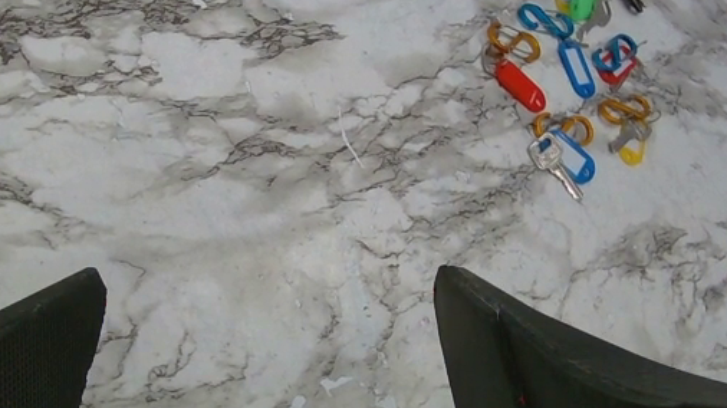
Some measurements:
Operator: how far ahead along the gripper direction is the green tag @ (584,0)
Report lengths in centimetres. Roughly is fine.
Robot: 33 cm
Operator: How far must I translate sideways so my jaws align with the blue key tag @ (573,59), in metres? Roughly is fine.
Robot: right: 0.22 m
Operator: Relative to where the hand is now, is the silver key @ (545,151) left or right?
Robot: right
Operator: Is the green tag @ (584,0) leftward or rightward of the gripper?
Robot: right
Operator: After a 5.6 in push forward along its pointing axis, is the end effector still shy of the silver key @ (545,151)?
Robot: yes
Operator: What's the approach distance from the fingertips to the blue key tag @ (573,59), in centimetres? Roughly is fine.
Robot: 28 cm
